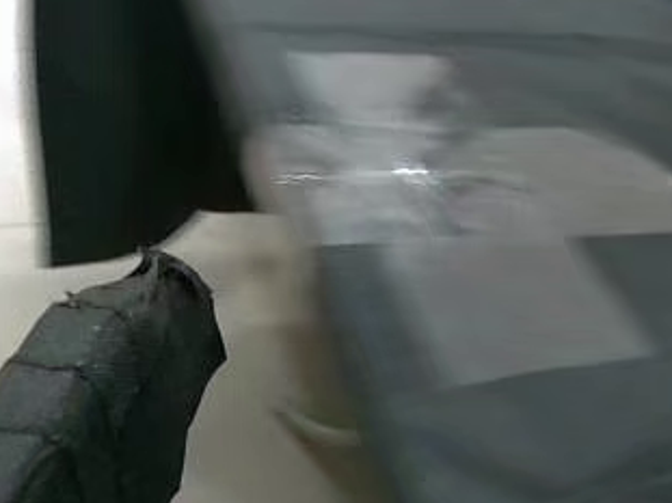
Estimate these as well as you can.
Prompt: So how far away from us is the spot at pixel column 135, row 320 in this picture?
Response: Roughly 9 cm.

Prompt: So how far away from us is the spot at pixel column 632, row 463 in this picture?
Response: Roughly 19 cm.

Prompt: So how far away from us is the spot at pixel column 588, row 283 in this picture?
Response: Roughly 23 cm.

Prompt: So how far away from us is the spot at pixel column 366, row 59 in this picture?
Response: Roughly 32 cm.

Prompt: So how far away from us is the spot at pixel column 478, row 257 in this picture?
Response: Roughly 24 cm.

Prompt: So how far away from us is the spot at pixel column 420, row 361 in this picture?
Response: Roughly 20 cm.

